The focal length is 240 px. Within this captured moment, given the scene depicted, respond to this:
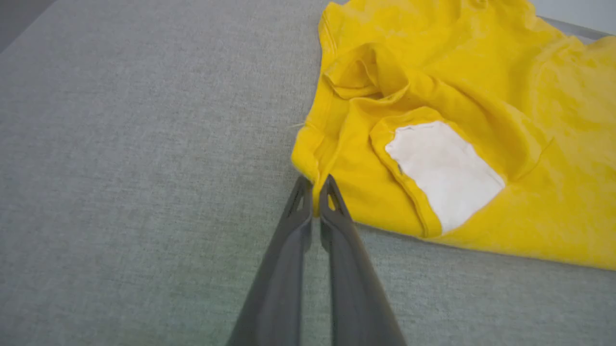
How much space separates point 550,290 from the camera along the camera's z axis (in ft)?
0.392

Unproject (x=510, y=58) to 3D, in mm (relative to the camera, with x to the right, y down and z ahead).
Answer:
(180, -94, 200)

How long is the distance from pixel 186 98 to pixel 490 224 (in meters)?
0.199

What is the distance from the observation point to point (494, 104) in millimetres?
143

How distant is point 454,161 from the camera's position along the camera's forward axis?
0.452 ft

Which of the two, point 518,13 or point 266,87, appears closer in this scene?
point 266,87

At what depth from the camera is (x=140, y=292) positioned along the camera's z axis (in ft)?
0.354

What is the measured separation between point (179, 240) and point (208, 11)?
0.202 meters

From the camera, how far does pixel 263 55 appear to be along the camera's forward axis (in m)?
0.183

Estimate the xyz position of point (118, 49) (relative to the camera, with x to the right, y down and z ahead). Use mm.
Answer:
(-151, -92, 182)

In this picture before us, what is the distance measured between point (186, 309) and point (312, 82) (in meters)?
0.156

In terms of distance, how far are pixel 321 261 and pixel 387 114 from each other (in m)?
0.100

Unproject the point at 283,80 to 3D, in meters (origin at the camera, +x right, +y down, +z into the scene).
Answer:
(-0.017, -0.063, 0.172)

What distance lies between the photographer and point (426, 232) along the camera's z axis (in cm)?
11.6

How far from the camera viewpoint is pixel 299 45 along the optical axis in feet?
0.629

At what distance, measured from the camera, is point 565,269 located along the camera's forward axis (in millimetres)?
125

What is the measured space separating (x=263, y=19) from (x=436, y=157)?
7.25 inches

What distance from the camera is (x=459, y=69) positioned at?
0.185 m

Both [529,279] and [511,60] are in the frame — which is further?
[511,60]

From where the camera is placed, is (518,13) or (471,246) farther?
(518,13)

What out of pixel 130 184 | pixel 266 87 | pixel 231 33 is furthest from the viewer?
pixel 231 33

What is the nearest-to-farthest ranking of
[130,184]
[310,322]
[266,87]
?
1. [310,322]
2. [130,184]
3. [266,87]

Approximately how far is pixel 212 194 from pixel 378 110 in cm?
11.3
